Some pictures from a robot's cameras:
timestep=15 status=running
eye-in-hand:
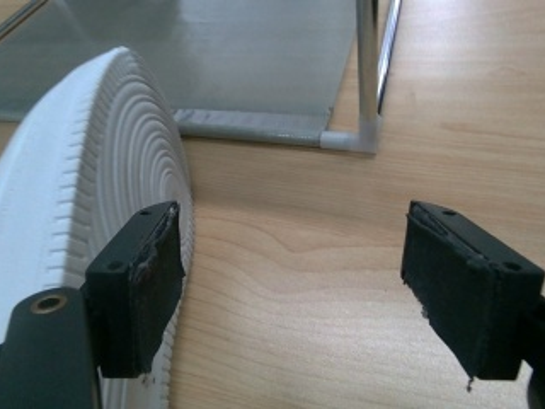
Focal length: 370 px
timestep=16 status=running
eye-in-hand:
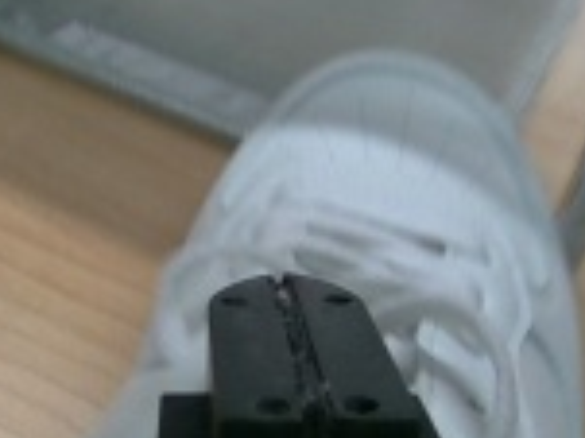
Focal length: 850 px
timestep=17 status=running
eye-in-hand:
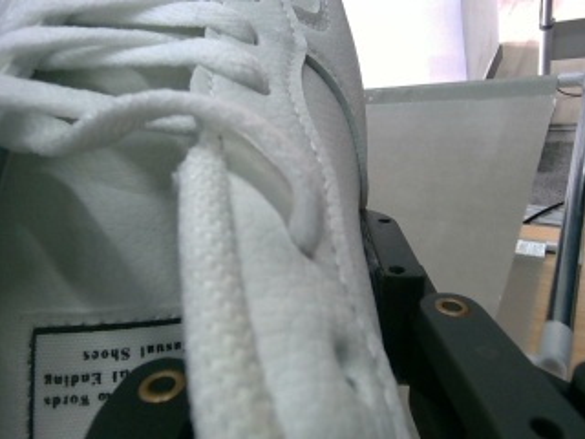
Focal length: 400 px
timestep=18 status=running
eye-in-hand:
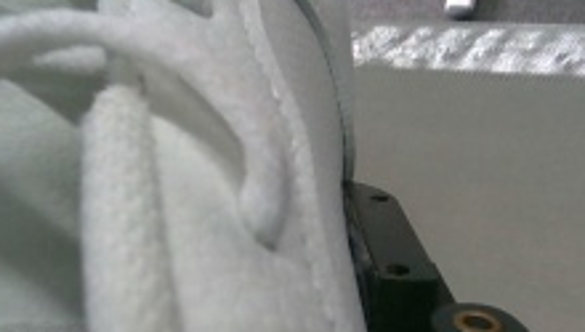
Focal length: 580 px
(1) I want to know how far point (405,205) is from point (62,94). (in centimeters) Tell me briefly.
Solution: As the crow flies, point (405,205) to point (62,94) is 14.5 cm.
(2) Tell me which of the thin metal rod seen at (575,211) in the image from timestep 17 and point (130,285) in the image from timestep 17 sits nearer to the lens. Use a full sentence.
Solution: Between the thin metal rod seen at (575,211) in the image from timestep 17 and point (130,285) in the image from timestep 17, the one more in the foreground is point (130,285) in the image from timestep 17.
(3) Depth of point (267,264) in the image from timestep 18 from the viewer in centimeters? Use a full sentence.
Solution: Measured from the camera, point (267,264) in the image from timestep 18 is 6.5 cm away.
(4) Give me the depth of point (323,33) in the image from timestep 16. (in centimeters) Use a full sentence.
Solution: The camera sees point (323,33) in the image from timestep 16 at a depth of 33.9 cm.
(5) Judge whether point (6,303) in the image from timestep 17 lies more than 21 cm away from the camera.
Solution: nope
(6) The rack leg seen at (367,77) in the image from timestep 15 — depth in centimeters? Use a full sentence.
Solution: The distance between the lens and the rack leg seen at (367,77) in the image from timestep 15 is 19.5 cm.
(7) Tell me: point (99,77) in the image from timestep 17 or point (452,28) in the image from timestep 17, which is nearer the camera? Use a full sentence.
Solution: Of point (99,77) in the image from timestep 17 and point (452,28) in the image from timestep 17, the shallower in depth is point (99,77) in the image from timestep 17.
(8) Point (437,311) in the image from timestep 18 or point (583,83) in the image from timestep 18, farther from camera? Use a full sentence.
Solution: Of point (437,311) in the image from timestep 18 and point (583,83) in the image from timestep 18, the one with the larger depth is point (583,83) in the image from timestep 18.
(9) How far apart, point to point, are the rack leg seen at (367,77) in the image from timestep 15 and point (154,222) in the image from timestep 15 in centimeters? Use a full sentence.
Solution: The estimated distance from point (154,222) in the image from timestep 15 to the rack leg seen at (367,77) in the image from timestep 15 is 15.0 cm.
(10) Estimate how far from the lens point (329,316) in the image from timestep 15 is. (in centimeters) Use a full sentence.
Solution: Point (329,316) in the image from timestep 15 is at a depth of 18.1 cm.
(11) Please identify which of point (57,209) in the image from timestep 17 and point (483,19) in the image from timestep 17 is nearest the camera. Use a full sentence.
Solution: Of point (57,209) in the image from timestep 17 and point (483,19) in the image from timestep 17, nearest the camera position is point (57,209) in the image from timestep 17.
